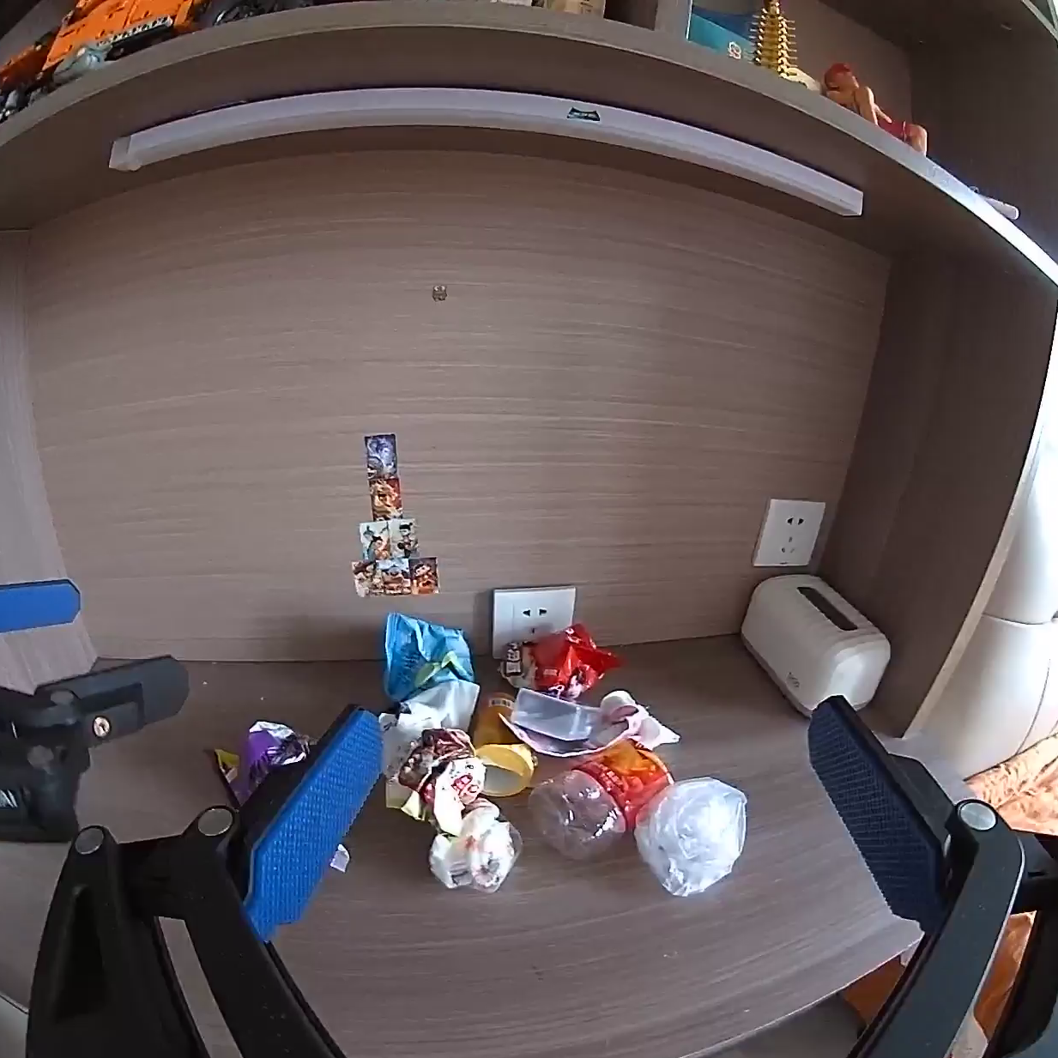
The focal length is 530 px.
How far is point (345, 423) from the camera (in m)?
0.405
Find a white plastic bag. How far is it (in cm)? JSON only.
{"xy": [689, 834], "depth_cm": 33.8}
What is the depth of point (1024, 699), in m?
0.635
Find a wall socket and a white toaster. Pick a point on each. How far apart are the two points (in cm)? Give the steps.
Wall socket: pixel (522, 613), depth ≈ 53.5 cm
White toaster: pixel (803, 633), depth ≈ 52.4 cm
Gap across the image ≈ 29.6 cm
Depth gap = 53.5 - 52.4 = 1.1 cm
Distance = sqrt(gap across the image^2 + depth gap^2) = sqrt(29.6^2 + 1.1^2) = 29.6 cm
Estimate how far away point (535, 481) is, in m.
0.483
